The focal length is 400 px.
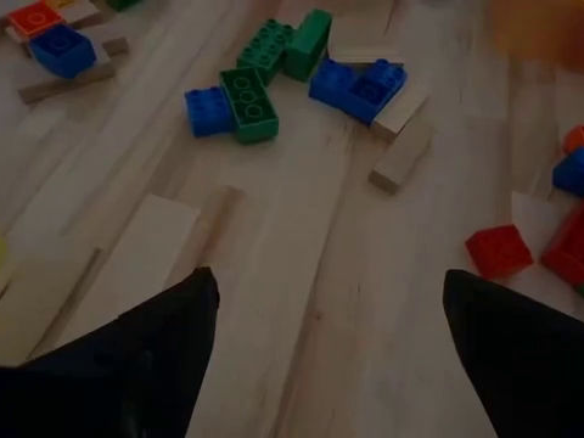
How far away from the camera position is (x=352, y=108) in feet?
1.113

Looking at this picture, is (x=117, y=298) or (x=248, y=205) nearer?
(x=117, y=298)

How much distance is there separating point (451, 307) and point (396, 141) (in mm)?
239

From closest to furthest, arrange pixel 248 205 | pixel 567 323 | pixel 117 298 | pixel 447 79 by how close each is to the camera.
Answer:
pixel 567 323
pixel 117 298
pixel 248 205
pixel 447 79

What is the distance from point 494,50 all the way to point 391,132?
19.7 cm

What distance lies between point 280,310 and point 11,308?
16.5 cm

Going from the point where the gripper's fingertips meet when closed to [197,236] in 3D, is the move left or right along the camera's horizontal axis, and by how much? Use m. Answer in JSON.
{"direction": "left", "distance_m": 0.079}

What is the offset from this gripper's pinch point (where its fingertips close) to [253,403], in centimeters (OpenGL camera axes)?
(-3.5, -8.8, -12.0)

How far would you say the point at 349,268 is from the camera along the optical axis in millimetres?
278

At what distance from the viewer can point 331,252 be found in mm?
283

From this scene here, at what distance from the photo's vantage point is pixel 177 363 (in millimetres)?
78

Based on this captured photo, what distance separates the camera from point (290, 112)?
0.344 metres

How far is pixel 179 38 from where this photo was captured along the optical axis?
37.8 cm

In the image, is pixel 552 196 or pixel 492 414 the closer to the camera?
pixel 492 414

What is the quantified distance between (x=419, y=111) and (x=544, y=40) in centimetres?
17.0

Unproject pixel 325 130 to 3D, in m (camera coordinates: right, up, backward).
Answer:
(0.029, 0.076, -0.339)

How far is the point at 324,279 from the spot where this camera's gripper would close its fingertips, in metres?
0.165

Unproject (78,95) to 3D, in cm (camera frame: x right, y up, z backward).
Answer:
(-17.8, 10.3, -33.1)

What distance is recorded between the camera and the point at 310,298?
26.4 cm

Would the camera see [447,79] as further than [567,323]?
Yes

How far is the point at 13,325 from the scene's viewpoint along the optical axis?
238mm

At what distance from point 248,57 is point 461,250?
0.780 ft

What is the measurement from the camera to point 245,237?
28.2cm

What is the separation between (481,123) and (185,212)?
0.909ft

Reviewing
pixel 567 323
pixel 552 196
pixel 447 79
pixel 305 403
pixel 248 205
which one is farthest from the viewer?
pixel 447 79

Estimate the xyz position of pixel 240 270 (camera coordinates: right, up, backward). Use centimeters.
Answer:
(-3.5, -3.5, -26.9)

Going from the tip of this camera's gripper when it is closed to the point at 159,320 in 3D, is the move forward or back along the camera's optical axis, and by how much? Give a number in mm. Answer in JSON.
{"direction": "back", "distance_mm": 35}
